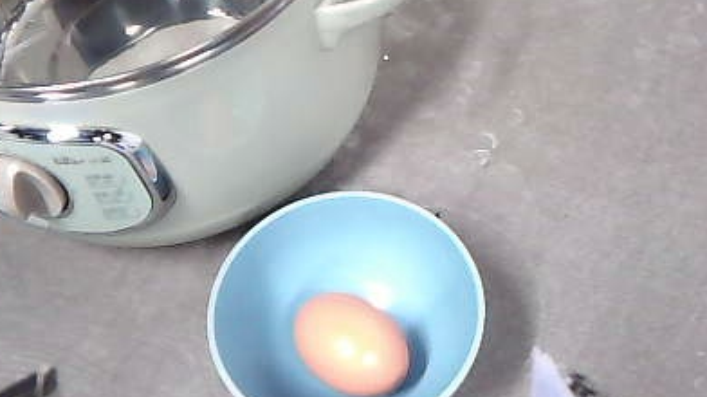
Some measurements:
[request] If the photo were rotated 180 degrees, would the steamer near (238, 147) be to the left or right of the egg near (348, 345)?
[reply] right
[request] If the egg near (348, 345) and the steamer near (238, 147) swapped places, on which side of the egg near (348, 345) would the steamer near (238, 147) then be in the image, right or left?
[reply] right
